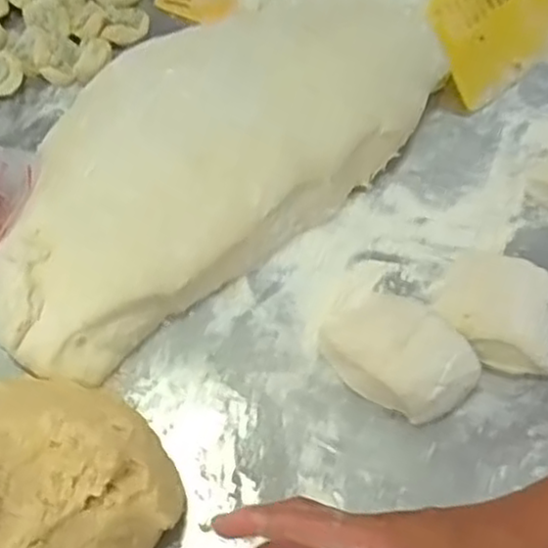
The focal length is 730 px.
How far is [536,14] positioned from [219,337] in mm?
504

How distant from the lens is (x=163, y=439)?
602 millimetres

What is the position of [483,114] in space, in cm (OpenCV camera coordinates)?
(21.4, -16.2, 79.1)

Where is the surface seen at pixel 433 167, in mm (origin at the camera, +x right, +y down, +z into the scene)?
(159, -106, 767)

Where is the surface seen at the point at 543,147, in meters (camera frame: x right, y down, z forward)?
(0.276, -0.128, 0.795)

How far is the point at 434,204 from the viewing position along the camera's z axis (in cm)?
74.4

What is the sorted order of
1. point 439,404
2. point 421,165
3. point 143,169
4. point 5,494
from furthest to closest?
point 421,165
point 143,169
point 439,404
point 5,494

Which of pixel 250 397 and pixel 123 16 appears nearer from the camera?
pixel 250 397

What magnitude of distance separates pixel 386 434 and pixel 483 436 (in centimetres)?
7.8

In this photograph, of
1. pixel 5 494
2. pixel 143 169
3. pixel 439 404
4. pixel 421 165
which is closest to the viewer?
pixel 5 494

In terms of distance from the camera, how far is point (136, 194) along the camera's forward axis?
0.66 meters

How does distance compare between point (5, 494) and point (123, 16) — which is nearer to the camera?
point (5, 494)

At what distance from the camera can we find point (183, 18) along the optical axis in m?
0.87

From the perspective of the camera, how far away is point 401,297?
2.166 feet

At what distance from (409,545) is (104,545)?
0.765ft

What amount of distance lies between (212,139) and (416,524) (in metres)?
0.43

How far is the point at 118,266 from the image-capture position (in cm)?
63.7

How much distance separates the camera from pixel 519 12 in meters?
0.83

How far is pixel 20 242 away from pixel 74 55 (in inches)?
10.07

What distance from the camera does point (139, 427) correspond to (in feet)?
1.84

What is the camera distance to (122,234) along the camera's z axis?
2.126 feet

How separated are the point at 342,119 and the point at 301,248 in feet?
0.44
